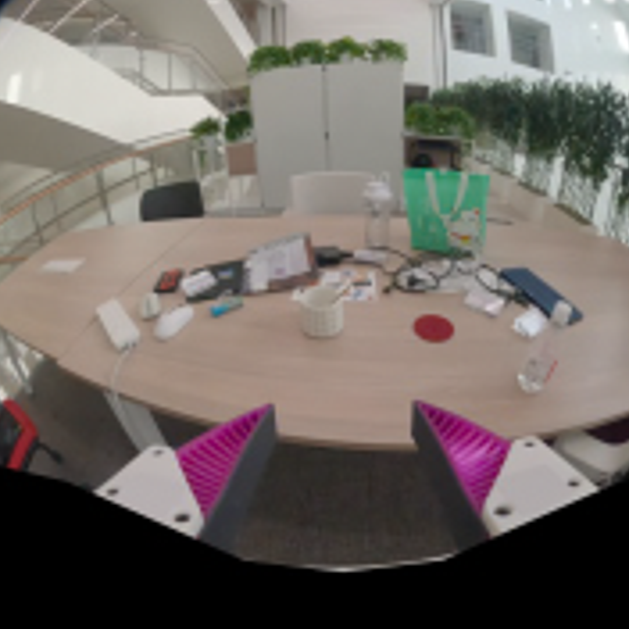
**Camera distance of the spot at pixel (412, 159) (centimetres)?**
305.8 cm

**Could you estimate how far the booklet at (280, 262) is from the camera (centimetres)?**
87.5 cm

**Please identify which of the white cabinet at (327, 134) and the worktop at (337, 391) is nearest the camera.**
the worktop

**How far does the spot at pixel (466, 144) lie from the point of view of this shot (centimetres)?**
270.7 cm

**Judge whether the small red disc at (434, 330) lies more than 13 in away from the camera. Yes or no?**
yes

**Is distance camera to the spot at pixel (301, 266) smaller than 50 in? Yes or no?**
yes

